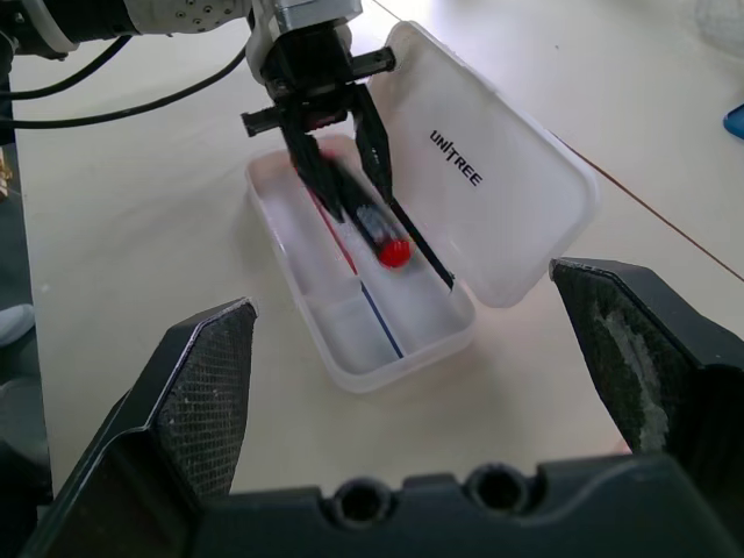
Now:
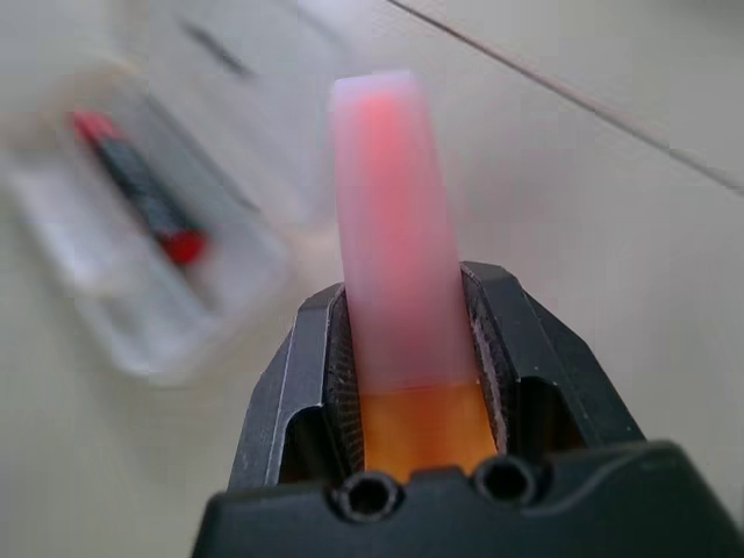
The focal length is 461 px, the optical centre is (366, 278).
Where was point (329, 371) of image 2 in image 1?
on the gripper
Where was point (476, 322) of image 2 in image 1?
on the gripper
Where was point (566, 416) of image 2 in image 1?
on the gripper
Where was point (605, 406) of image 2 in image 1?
on the gripper
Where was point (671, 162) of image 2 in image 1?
out of view
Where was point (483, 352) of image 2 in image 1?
on the gripper
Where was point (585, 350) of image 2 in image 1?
on the gripper
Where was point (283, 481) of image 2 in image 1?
on the gripper
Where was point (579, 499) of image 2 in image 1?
on the gripper
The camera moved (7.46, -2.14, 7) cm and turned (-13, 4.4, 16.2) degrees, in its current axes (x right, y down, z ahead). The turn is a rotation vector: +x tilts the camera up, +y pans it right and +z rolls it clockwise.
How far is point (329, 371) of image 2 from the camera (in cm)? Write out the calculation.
Match in image 1: it moves with the camera, so can't triangulate
Depth by eye ≈ 7.1 cm
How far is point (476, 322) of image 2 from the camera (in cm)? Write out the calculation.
Match in image 1: it moves with the camera, so can't triangulate
Depth by eye ≈ 8.4 cm
